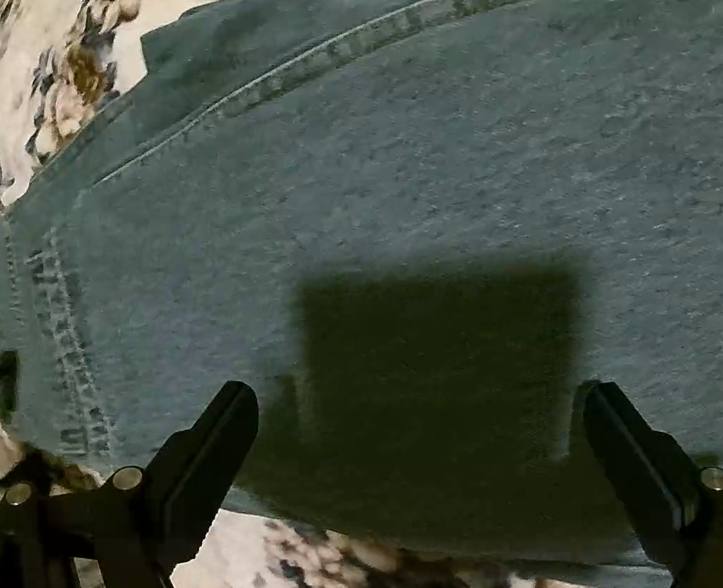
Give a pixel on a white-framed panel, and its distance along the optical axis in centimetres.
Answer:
The camera can't see the white-framed panel from here.
